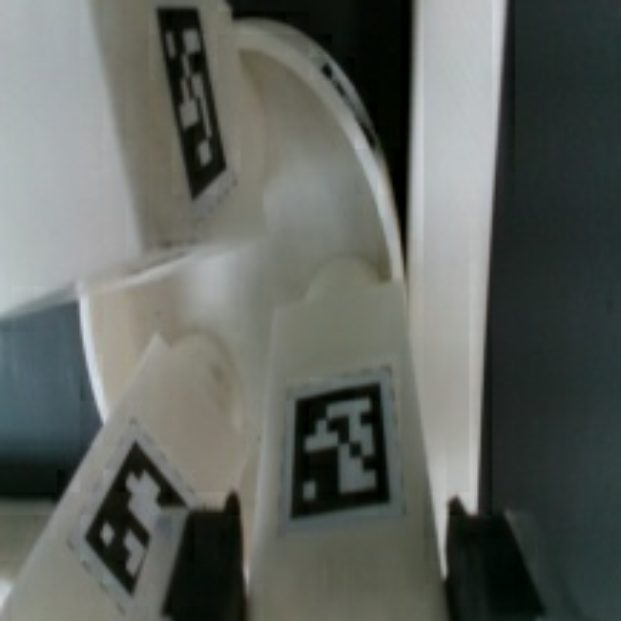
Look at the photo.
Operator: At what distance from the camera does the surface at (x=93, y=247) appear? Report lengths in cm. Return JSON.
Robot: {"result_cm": 7.9}
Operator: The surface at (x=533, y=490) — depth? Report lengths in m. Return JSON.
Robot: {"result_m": 0.164}
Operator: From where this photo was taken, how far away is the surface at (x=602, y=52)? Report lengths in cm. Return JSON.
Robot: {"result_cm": 13.3}
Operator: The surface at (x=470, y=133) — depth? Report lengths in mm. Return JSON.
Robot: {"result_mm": 115}
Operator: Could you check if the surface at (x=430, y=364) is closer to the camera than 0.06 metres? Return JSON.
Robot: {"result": false}
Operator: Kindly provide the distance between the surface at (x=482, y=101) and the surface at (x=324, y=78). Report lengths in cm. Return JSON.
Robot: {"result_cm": 4.4}
